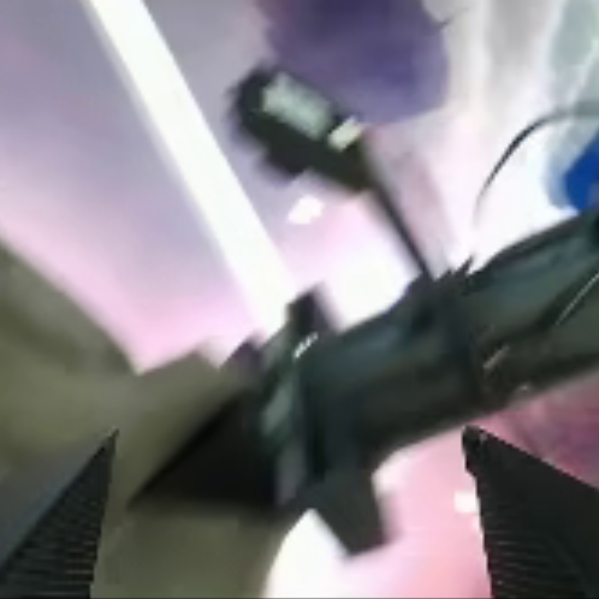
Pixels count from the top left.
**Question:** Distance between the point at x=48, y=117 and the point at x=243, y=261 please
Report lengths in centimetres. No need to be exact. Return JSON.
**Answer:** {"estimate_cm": 12}

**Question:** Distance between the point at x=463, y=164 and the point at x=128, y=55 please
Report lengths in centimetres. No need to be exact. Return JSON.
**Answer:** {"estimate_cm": 26}

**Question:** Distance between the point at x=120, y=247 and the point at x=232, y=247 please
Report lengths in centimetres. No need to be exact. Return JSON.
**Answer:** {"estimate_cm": 6}

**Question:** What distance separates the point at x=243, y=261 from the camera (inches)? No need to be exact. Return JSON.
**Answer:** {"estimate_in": 18}

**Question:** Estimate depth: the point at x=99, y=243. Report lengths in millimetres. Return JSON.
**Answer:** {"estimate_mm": 394}

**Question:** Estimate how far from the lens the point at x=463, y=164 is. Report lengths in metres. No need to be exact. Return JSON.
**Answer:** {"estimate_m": 0.59}

